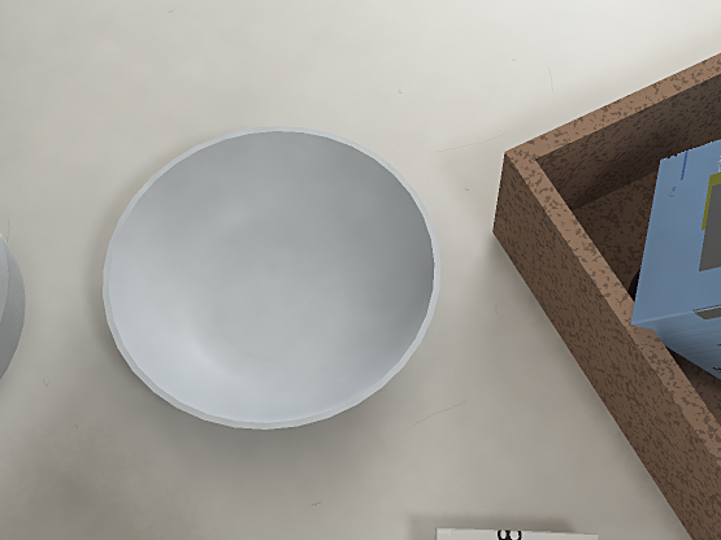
Operator: What distance separates the point at (603,441) from the camera in m? Roughly is fine. Just the number.
Robot: 0.51
Operator: What's the depth of the point at (404,153) in this frame in m? Roughly is fine. Just the number.
Robot: 0.59
Operator: What depth would a depth sensor at the camera report for the bowl seen at (272,277) in m? Roughly is fine. Just the number.
Robot: 0.55
Operator: The point at (364,396) or the point at (400,99): which one is nearer the camera?
Robot: point at (364,396)
Operator: Need depth of the point at (581,175) from the camera. I need it in m. Roughly is fine. Just the number.
Robot: 0.53
Operator: Which of the two, the point at (46,129) or the point at (176,360), is further from the camera?
Robot: point at (46,129)
